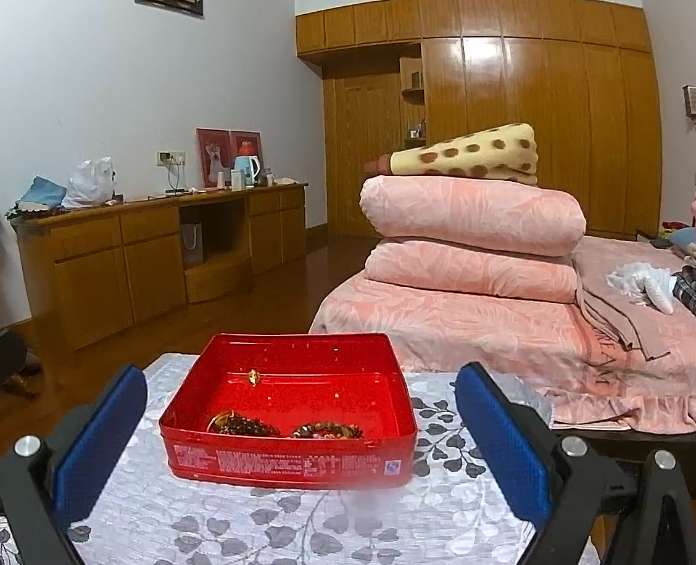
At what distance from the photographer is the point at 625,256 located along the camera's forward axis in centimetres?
142.9

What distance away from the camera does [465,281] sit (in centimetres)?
100.2

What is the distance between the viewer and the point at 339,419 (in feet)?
1.462

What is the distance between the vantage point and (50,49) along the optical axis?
4.081 ft

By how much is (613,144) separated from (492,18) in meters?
1.527

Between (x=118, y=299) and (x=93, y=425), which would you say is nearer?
(x=93, y=425)

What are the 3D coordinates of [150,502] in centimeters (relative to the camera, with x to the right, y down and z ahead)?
(-18.2, 21.8, 28.5)

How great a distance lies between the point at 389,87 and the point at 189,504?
4047 millimetres

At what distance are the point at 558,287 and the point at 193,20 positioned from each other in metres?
2.825

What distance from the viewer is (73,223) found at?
1.282m

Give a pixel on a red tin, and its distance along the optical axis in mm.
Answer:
(289, 459), 318 mm

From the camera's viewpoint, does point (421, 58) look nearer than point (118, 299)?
No

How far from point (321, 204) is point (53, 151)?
3.001 metres

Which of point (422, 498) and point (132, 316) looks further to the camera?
point (132, 316)

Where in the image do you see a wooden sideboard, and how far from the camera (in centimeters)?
[158, 253], 175.3 centimeters

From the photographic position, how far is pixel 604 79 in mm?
2392

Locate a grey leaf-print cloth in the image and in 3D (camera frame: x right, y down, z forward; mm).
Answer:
(276, 556), at (-51, 229, 252)

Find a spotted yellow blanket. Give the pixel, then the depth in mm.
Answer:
[472, 156], 978 mm

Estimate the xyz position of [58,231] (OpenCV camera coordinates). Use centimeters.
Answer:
(-118.1, -19.9, 122.1)

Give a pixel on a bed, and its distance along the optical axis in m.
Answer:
[485, 327], 0.849 m

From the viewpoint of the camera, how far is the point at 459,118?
301.7 cm

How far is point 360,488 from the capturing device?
1.094 ft
